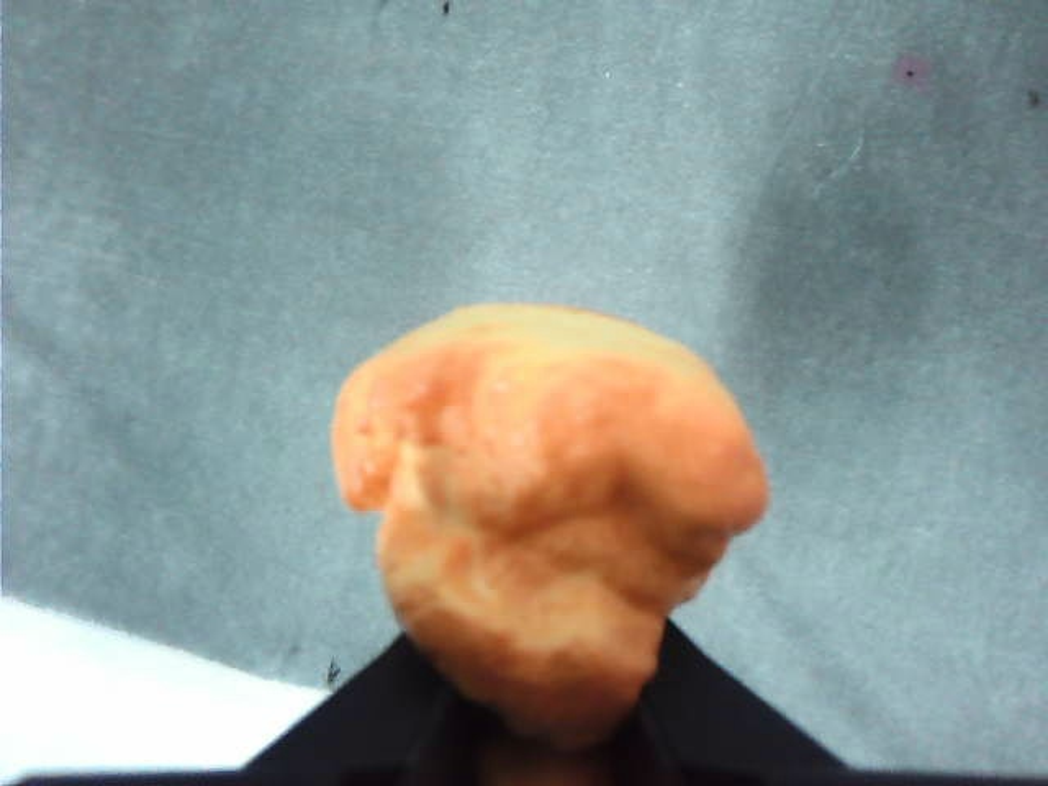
> How wide does the bread measure, in centimetres?
4.5 centimeters
> Estimate the camera's range to the bread. In centimetres, please.
7.2 centimeters
